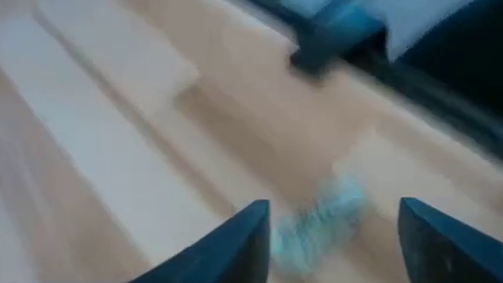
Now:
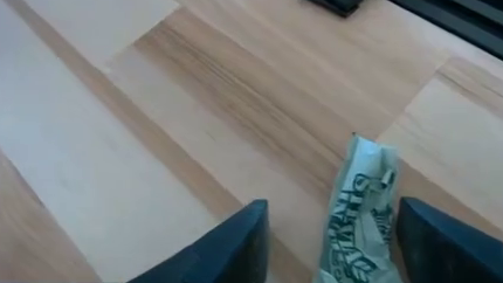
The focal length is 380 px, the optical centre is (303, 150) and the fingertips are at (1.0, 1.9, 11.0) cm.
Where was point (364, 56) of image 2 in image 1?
[327, 112]
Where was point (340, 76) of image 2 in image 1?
[310, 125]
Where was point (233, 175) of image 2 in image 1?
[237, 194]
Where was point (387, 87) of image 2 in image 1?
[341, 133]
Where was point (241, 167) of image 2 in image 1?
[242, 188]
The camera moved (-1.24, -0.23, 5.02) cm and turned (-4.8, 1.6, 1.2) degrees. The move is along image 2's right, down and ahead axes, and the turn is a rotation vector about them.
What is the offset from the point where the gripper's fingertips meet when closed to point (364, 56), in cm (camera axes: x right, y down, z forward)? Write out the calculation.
Same point in image 1: (327, 112)
Lens distortion: small
With the camera's turn undone = (327, 112) rotated by (4.8, -1.6, -1.2) degrees = (315, 79)
Parallax in x = 315 − 364 = -49 px
Pixels from centre = 315 − 303 = 12 px
Depth = (focal length × move right − pixels from centre × move ahead) / parallax = (380 × (-1.24) − 12 × 5.02) / (-49) = (-471.2 − 60.24) / (-49) = -531.44 / (-49) = 10.8 cm
Right of the camera = (x − centre x) × depth / focal length = (364 − 303) × 10.8 / 380 = 1.7 cm
Down from the camera = (y − centre y) × depth / focal length = (56 − 150) × 10.8 / 380 = -2.7 cm
From the fingertips = (right, down, depth) − fingertips = (1.7, -2.7, 10.8) − (1.0, 1.9, 11.0) = (0.7, -4.6, -0.2) cm
Would closing now pinch that exact spot? no
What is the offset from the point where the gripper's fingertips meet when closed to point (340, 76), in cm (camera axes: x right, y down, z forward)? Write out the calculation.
Same point in image 1: (310, 125)
Lens distortion: small
With the camera's turn undone = (310, 125) rotated by (4.8, -1.6, -1.2) degrees = (299, 93)
Parallax in x = 299 − 340 = -41 px
Pixels from centre = 299 − 303 = -4 px
Depth = (focal length × move right − pixels from centre × move ahead) / parallax = (380 × (-1.24) − (-4) × 5.02) / (-41) = (-471.2 − (-20.08)) / (-41) = -451.12 / (-41) = 11.0 cm
Right of the camera = (x − centre x) × depth / focal length = (340 − 303) × 11.0 / 380 = 1.1 cm
Down from the camera = (y − centre y) × depth / focal length = (76 − 150) × 11.0 / 380 = -2.1 cm
From the fingertips = (right, down, depth) − fingertips = (1.1, -2.1, 11.0) − (1.0, 1.9, 11.0) = (0.1, -4.0, 0.0) cm
Would closing now pinch that exact spot? no
